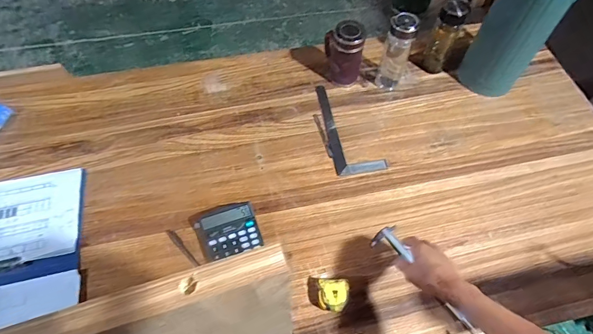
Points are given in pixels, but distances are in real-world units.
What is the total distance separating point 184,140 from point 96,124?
24.9cm

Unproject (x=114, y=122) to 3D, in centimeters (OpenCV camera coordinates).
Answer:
(-48.3, -11.8, 95.5)

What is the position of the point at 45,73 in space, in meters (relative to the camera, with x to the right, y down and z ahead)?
(-0.718, -0.267, 1.033)

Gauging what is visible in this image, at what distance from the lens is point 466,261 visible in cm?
78.0

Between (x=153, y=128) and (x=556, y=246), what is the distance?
40.04 inches

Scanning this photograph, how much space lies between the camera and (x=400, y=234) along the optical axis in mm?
787

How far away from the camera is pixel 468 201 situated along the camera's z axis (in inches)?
33.51

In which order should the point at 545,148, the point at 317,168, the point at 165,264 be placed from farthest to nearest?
1. the point at 545,148
2. the point at 317,168
3. the point at 165,264

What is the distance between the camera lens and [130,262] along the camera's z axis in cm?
75.9

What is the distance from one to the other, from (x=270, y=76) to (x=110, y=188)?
0.52 metres

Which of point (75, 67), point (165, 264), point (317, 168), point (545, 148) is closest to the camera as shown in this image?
point (165, 264)

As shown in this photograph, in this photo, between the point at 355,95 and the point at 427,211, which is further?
the point at 355,95

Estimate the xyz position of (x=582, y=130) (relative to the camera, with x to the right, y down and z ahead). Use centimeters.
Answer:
(80.4, -10.1, 99.5)

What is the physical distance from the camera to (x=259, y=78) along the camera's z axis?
1.04 meters

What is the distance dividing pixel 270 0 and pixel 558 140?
7.160 feet

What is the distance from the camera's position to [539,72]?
3.568 feet

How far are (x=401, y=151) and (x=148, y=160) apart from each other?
0.64 metres

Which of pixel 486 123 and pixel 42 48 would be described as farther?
pixel 42 48

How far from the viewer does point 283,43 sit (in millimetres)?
2306

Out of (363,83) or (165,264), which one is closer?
(165,264)

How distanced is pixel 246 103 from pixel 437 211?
0.57 metres

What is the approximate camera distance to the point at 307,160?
2.852ft

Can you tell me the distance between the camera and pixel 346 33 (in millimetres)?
911
